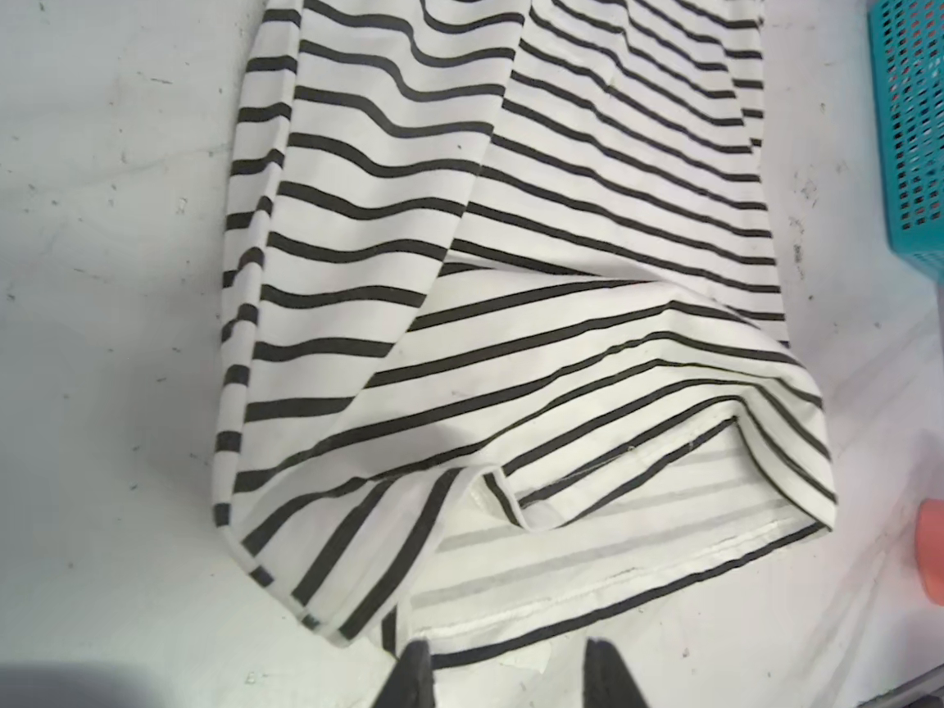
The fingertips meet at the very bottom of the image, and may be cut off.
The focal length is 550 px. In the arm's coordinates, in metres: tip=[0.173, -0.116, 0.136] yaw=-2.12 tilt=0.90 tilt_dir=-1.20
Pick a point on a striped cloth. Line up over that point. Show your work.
Striped cloth: at (506, 328)
Going straight down, the gripper lands at: (349, 606)
Error right in the picture ~ 0.084 m
Error up in the picture ~ 0.095 m
Picture right, in the arm's axes = (cos(yaw), sin(yaw)) = (cos(-2.12), sin(-2.12)) = (-0.522, -0.853)
Picture up, in the arm's axes = (-sin(yaw), cos(yaw)) = (0.853, -0.522)
Move = error right * picture right + error up * picture up = 0.084 * (-0.522, -0.853) + 0.095 * (0.853, -0.522) = (0.037, -0.121) m
Goal = tip + move = (0.173, -0.116) + (0.037, -0.121) = (0.210, -0.237) m
Distance to move = sqrt(0.037**2 + (-0.121)**2) = 0.127 m
Lined up before moving (within 0.02 m)? 0.127 >= 0.02, so no
